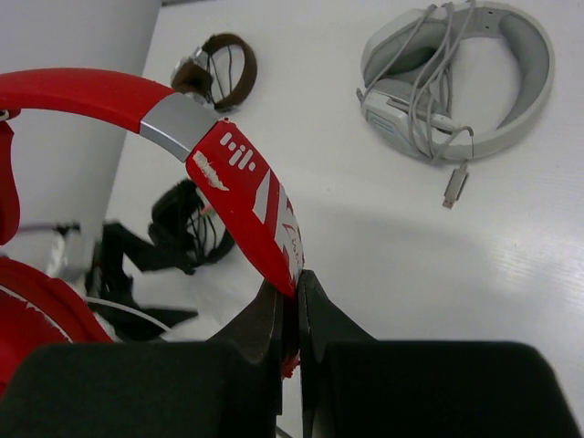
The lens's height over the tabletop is 47 centimeters.
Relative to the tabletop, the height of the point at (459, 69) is 0 centimeters.
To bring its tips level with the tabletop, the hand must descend 34 centimeters.
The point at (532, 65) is 4 centimeters above the tabletop.
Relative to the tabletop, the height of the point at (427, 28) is 9 centimeters.
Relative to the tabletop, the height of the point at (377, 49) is 10 centimeters.
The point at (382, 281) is 0 centimeters above the tabletop.
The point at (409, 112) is 9 centimeters above the tabletop.
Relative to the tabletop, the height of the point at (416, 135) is 8 centimeters.
